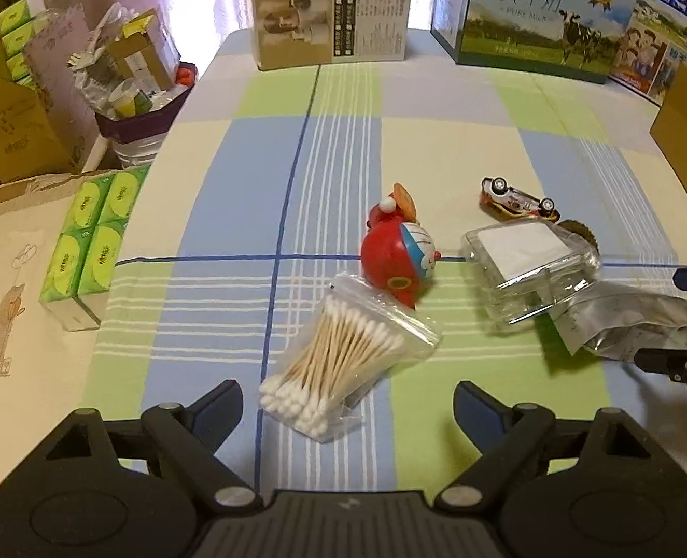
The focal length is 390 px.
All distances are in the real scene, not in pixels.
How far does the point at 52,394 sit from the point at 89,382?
0.388 metres

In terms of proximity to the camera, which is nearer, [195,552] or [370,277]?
[195,552]

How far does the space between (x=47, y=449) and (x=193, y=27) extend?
1507 mm

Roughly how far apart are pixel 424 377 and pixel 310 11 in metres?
0.397

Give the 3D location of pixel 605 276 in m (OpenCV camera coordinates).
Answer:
(0.214, -0.004, 0.267)

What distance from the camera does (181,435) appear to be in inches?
3.06

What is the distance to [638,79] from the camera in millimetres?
459

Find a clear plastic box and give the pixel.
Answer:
(531, 269)

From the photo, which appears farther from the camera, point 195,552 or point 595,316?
point 595,316

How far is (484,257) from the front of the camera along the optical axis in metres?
0.234

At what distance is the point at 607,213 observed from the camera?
0.305 meters

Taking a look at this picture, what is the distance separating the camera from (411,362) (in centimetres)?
22.9

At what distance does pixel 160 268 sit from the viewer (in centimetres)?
26.3

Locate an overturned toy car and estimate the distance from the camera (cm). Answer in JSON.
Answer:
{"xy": [516, 203], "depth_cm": 26.9}

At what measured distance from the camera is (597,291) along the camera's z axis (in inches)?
8.28

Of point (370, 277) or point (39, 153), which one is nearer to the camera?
point (370, 277)

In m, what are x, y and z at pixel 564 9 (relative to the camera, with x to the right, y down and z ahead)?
(0.292, -0.369, 0.366)

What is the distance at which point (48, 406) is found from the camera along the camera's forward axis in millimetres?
451

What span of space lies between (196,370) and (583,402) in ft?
0.814
